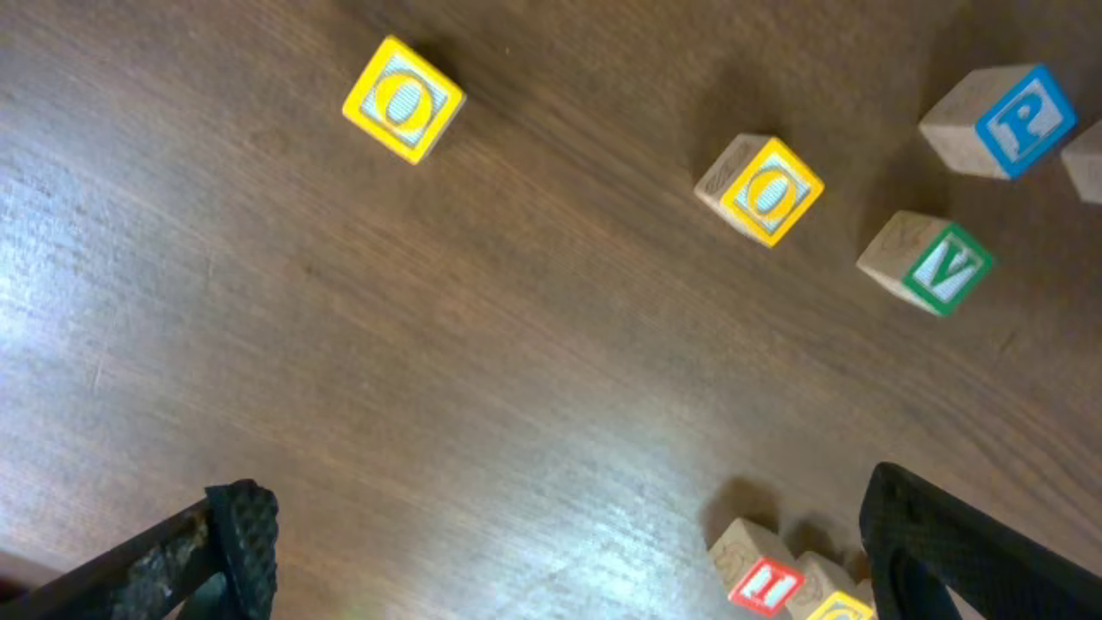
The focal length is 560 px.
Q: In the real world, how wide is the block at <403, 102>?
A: About 3.2 cm
